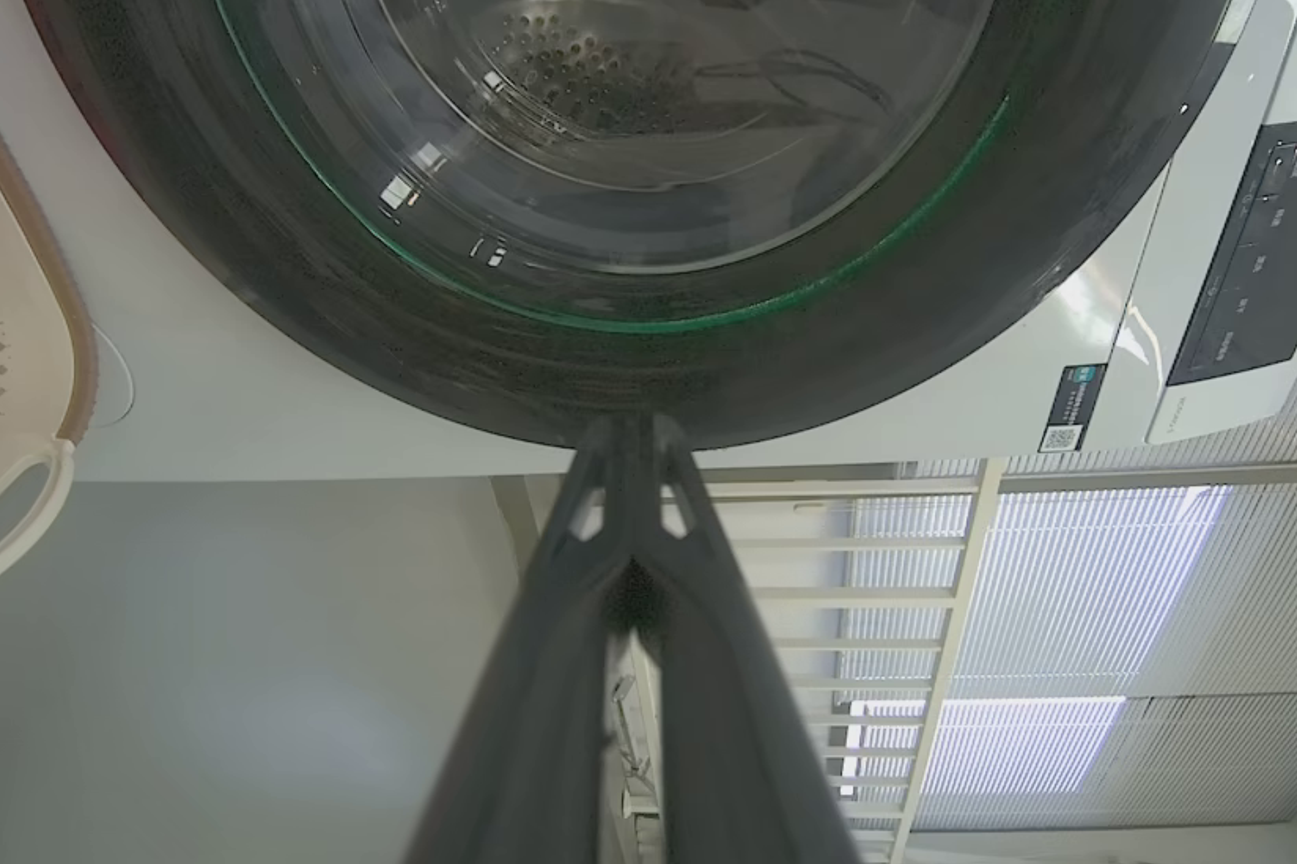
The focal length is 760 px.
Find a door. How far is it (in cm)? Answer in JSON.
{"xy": [1102, 153], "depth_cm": 31.7}
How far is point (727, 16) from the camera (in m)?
0.350
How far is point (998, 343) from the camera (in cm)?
42.8
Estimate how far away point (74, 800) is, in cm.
57.9
